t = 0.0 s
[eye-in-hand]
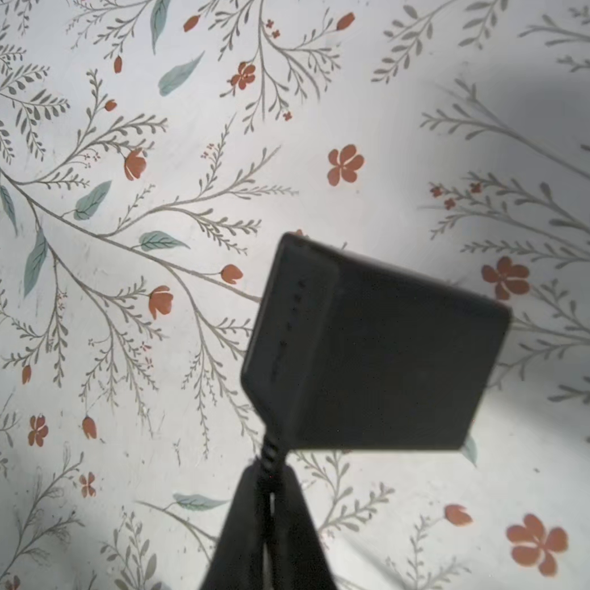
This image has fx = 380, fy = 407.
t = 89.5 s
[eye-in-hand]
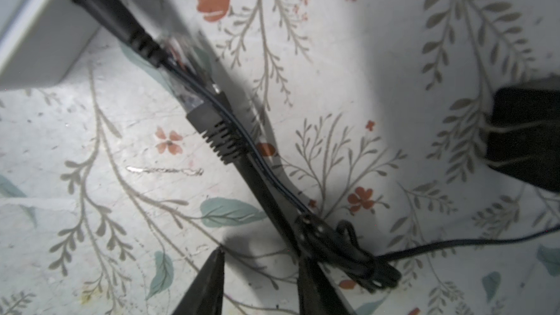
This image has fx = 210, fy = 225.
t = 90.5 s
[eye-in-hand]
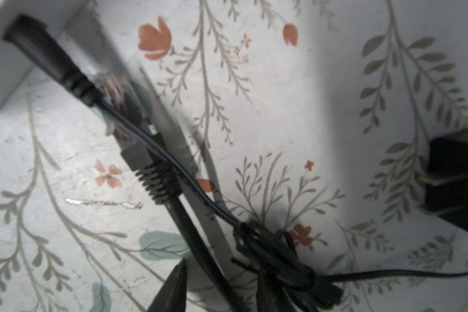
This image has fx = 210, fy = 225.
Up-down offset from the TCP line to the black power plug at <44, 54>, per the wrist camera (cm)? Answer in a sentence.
To line the gripper up with the black power plug at <44, 54> in its own frame, it must move 8.6 cm up.
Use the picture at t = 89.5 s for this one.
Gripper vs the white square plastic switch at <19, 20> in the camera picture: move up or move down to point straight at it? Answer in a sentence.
Aiming the end effector at the white square plastic switch at <19, 20> requires, in the camera image, a move up.
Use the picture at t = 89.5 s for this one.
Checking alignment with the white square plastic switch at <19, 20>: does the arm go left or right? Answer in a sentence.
Relative to the end effector, the white square plastic switch at <19, 20> falls on the left.
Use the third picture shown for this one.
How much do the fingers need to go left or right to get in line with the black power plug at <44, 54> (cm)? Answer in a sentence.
Centering the tool tip on the black power plug at <44, 54> calls for a sideways translation of 4.4 cm to the left.
